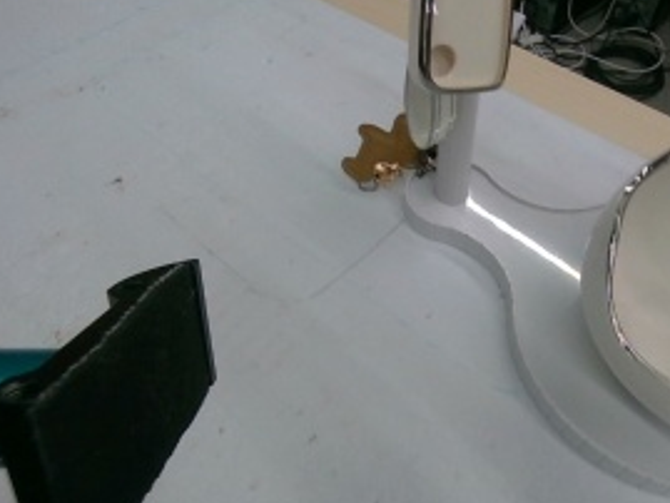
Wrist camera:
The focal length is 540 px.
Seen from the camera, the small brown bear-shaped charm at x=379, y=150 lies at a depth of 13.4 inches.
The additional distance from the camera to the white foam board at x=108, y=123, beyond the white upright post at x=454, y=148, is 4.8 inches.
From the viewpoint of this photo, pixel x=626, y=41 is 56.3 inches away.
